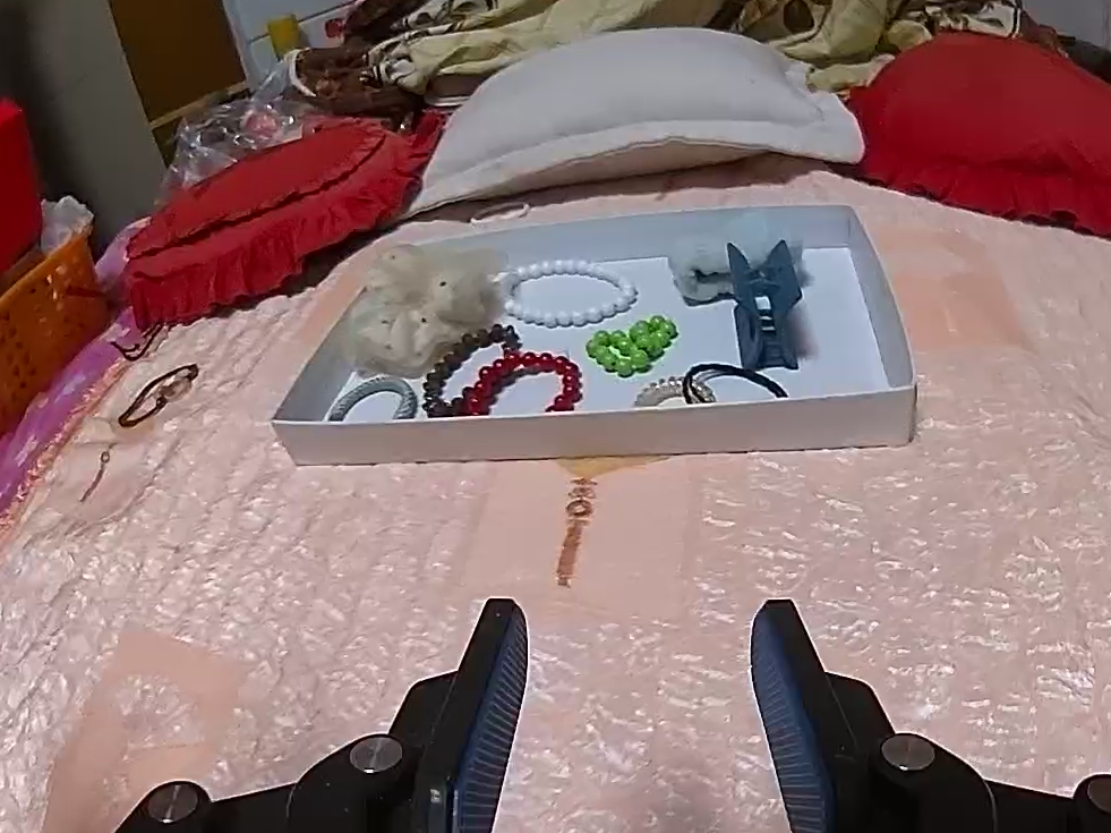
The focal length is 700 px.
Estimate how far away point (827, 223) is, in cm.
44.5
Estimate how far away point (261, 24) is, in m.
1.11
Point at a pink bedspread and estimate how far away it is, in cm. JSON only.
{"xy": [1064, 587], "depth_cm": 23.4}
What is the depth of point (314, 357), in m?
0.40
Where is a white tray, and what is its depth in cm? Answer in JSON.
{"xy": [849, 331], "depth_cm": 38.0}
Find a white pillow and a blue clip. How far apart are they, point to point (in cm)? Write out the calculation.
White pillow: at (642, 101), depth ≈ 53.4 cm
Blue clip: at (768, 290), depth ≈ 35.1 cm
Offset in the image plane ≈ 21.5 cm
Depth offset = 53.4 − 35.1 = 18.3 cm
Straight-line distance = √(offset in the image plane² + depth offset²) = √(21.5² + 18.3²) = 28.2 cm
